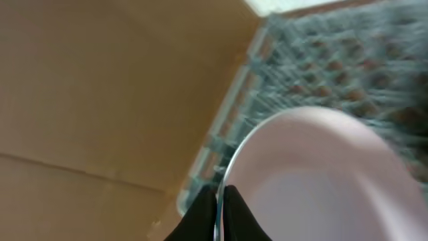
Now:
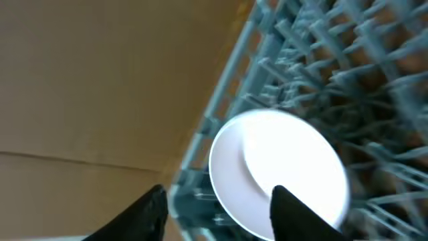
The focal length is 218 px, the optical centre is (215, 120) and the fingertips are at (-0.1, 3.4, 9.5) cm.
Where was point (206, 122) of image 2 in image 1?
[212, 139]
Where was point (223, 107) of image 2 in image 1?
[224, 129]
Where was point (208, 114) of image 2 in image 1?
[214, 132]
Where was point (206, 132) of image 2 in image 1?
[213, 147]
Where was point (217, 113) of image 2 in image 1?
[220, 132]
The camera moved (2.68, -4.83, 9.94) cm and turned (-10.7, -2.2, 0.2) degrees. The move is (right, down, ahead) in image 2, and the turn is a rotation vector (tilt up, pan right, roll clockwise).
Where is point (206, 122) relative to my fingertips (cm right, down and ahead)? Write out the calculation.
Same point in image 1: (212, 139)
Lens distortion: small
Without the rotation = (212, 139) rotated by (10.7, 2.2, -0.2) degrees = (220, 98)
Parallax in y = 98 - 122 = -24 px
Pixels from centre = 98 - 120 = -22 px
Depth = (focal length * move down - pixels from centre * move ahead) / parallax = (218 * (-4.83) - (-22) * 9.94) / (-24) = (-1052.94 - (-218.68)) / (-24) = -834.26 / (-24) = 34.8 cm
Right of the camera = (x - centre x) * depth / focal length = (206 - 215) * 34.8 / 218 = -1.4 cm
Down from the camera = (y - centre y) * depth / focal length = (122 - 120) * 34.8 / 218 = 0.3 cm
Offset = (right, down, depth) - fingertips = (-1.4, 0.3, 34.8) - (-0.1, 3.4, 9.5) = (-1.3, -3.1, 25.3) cm
If I closed now, would that point be between the fingertips? no
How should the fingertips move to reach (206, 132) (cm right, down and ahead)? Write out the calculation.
Same point in image 1: (213, 147)
Lens distortion: small
Without the rotation = (213, 147) rotated by (10.7, 2.2, -0.2) degrees = (221, 106)
Parallax in y = 106 - 132 = -26 px
Pixels from centre = 106 - 120 = -14 px
Depth = (focal length * move down - pixels from centre * move ahead) / parallax = (218 * (-4.83) - (-14) * 9.94) / (-26) = (-1052.94 - (-139.16)) / (-26) = -913.78 / (-26) = 35.1 cm
Right of the camera = (x - centre x) * depth / focal length = (206 - 215) * 35.1 / 218 = -1.4 cm
Down from the camera = (y - centre y) * depth / focal length = (132 - 120) * 35.1 / 218 = 1.9 cm
Offset = (right, down, depth) - fingertips = (-1.4, 1.9, 35.1) - (-0.1, 3.4, 9.5) = (-1.3, -1.5, 25.6) cm
If I closed now, would that point be between the fingertips? no
